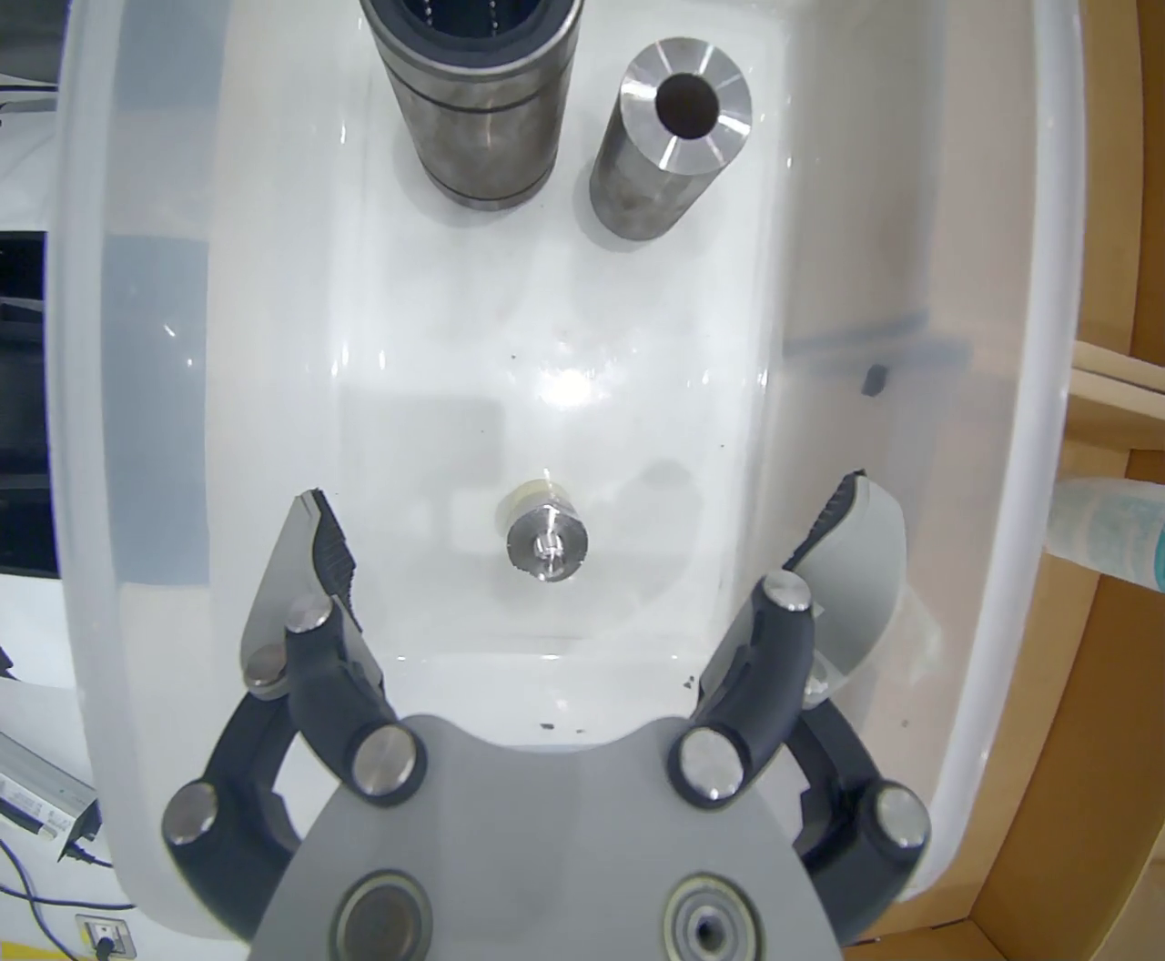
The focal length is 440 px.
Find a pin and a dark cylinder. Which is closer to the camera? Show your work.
Pin: at (546, 543), depth ≈ 13.0 cm
Dark cylinder: at (483, 98), depth ≈ 10.0 cm
Compare the depths: 10.0 < 13.0
Answer: dark cylinder
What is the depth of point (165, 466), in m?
0.159
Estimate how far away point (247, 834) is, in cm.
6.3
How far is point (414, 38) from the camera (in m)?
0.090
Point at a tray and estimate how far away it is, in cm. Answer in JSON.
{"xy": [1003, 455], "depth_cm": 9.1}
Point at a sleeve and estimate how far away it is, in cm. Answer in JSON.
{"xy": [668, 145], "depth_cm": 11.6}
